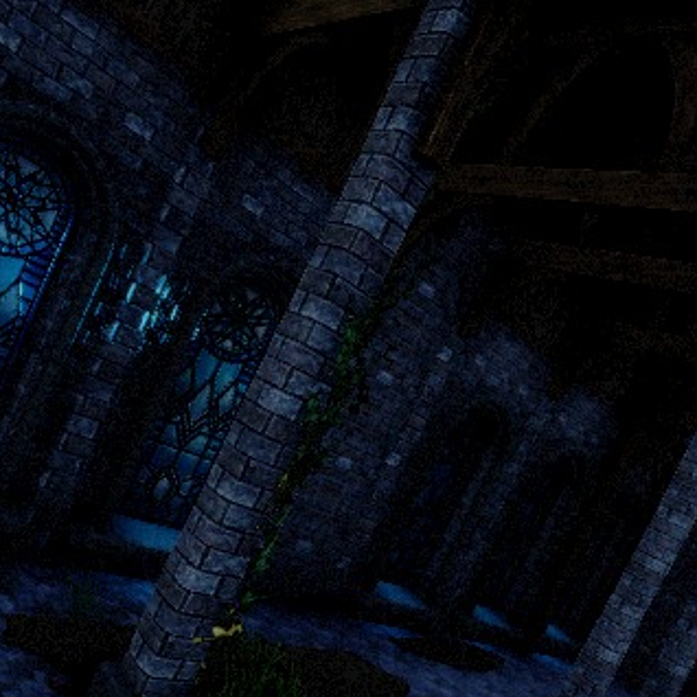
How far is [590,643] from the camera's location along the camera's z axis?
34.5 feet

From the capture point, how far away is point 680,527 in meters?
10.5

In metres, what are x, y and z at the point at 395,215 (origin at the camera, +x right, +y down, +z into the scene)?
(0.39, -0.99, 5.89)

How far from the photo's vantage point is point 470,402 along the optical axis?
39.9 feet

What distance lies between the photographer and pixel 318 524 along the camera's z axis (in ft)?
36.3

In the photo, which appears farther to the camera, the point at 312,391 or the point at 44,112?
the point at 44,112

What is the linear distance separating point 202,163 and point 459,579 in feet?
29.3

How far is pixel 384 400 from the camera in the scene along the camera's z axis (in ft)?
37.1

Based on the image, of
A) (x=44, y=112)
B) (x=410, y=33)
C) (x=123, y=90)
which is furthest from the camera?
(x=123, y=90)

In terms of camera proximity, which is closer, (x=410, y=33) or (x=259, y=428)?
(x=259, y=428)

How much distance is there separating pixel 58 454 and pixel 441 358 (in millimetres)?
6085

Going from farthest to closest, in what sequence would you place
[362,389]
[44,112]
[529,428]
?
[529,428]
[362,389]
[44,112]

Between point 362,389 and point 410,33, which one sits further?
point 362,389

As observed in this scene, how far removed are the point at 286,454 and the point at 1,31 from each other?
5.04m

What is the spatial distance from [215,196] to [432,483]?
6610mm

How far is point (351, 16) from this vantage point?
23.8 feet

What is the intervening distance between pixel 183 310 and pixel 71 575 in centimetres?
359

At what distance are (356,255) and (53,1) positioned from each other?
14.4 ft

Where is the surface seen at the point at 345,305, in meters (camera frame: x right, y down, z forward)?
(-0.01, -0.29, 5.70)

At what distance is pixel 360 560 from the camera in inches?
463

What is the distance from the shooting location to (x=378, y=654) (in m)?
10.6

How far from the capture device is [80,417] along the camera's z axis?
336 inches

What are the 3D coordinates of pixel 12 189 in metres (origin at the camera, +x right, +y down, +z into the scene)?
(-3.56, -1.59, 8.22)
